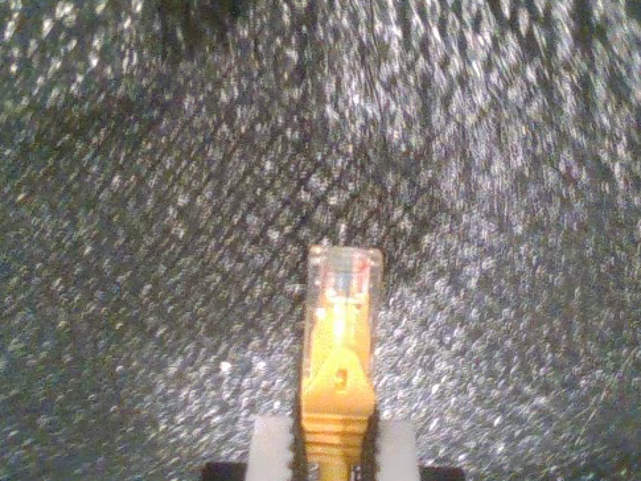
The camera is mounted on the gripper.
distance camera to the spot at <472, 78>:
28.7 cm
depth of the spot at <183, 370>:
30.2 cm
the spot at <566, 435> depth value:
30.9 cm
